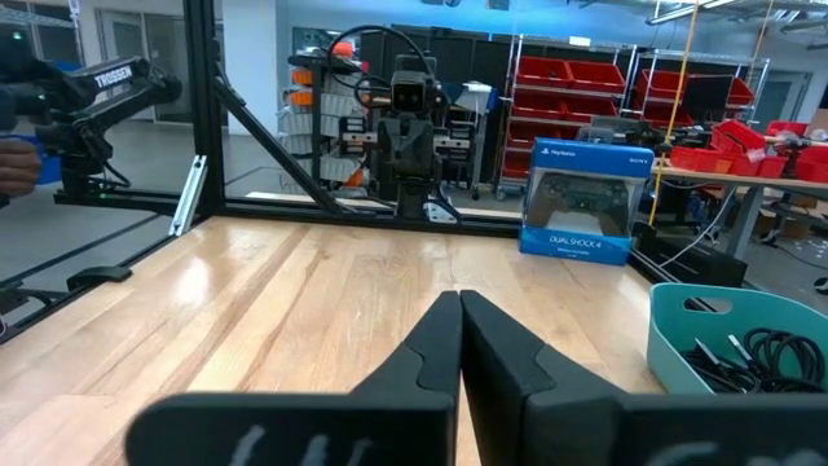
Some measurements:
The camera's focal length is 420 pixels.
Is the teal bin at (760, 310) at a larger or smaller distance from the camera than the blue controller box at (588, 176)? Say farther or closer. closer
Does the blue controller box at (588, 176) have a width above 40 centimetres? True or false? false
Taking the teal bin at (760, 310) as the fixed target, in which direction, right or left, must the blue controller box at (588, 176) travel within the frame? right
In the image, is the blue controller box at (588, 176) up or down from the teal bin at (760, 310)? up
